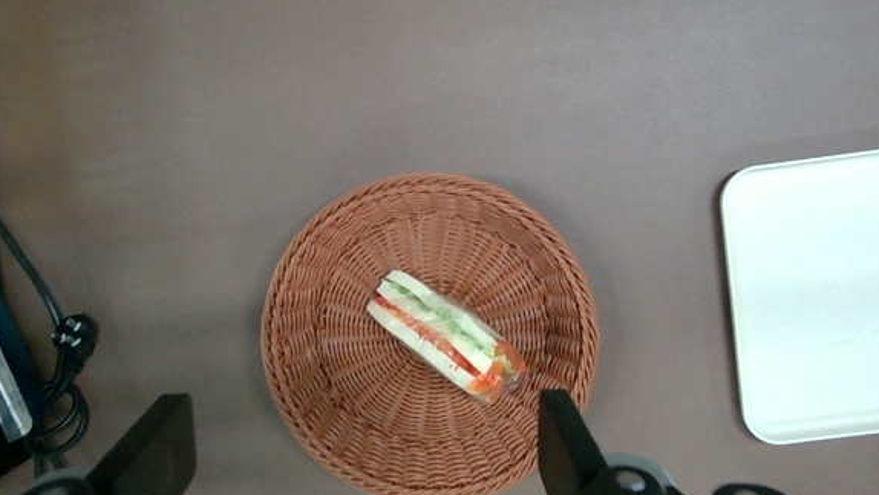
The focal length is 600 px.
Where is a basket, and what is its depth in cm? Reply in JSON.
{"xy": [330, 417], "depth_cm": 55.0}
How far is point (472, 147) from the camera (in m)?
0.563
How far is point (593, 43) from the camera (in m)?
0.555
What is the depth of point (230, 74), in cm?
56.6
